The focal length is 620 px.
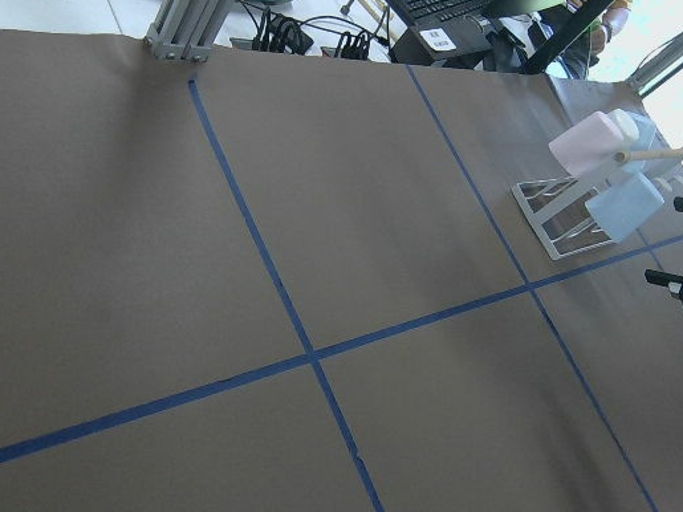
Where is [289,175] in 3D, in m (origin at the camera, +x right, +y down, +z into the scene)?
(-0.060, -0.093, 0.717)

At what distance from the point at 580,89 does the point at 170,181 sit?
101.1 centimetres

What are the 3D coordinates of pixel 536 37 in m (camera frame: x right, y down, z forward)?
(0.486, -0.543, 1.546)

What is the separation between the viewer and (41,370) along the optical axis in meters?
0.469

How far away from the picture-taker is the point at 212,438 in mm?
514

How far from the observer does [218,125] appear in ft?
2.279

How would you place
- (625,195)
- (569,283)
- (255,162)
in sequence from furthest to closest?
(569,283)
(625,195)
(255,162)

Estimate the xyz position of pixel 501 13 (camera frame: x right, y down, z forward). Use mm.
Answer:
(321, -485, 1244)

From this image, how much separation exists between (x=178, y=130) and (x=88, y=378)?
290mm

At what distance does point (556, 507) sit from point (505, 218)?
0.413m

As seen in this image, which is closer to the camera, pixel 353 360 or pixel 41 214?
pixel 41 214

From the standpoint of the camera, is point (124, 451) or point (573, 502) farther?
point (573, 502)

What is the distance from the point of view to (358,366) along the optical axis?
2.075 feet

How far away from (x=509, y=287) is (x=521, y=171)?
0.259 meters

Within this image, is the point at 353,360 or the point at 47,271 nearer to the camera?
the point at 47,271

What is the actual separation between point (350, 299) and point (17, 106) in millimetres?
372

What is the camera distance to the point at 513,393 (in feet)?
2.425

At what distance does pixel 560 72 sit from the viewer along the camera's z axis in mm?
1447

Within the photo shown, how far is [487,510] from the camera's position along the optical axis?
631 millimetres

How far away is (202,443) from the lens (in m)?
0.507

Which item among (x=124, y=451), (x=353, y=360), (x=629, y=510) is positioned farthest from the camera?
(x=629, y=510)

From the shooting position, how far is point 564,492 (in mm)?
702

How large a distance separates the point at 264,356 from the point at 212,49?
1.282 feet
